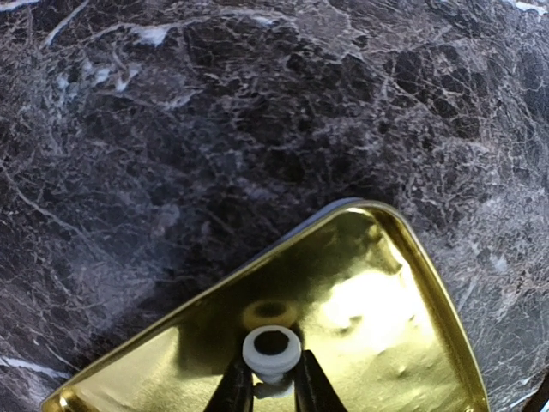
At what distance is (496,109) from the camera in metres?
0.08

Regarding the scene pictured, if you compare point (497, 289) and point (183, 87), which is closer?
point (183, 87)

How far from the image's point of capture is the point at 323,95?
0.254 feet

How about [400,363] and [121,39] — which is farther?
[400,363]

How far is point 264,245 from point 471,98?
0.280ft

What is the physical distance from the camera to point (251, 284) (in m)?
0.09

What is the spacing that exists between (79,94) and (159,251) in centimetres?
5.5

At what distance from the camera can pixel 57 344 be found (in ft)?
0.30

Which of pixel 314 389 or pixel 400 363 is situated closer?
pixel 314 389

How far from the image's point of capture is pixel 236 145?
0.08 metres

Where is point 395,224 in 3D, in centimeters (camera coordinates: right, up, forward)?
(3.9, -0.5, 8.4)

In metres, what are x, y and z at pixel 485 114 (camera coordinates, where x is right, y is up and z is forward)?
(0.077, 0.032, 0.080)

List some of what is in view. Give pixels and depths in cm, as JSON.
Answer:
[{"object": "gold tray", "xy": [386, 343], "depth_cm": 9.4}]

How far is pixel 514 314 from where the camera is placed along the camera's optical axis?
101mm

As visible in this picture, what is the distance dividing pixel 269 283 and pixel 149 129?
0.06m

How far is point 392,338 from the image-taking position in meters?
0.09

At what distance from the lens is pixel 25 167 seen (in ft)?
0.25

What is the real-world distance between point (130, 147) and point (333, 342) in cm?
9.0
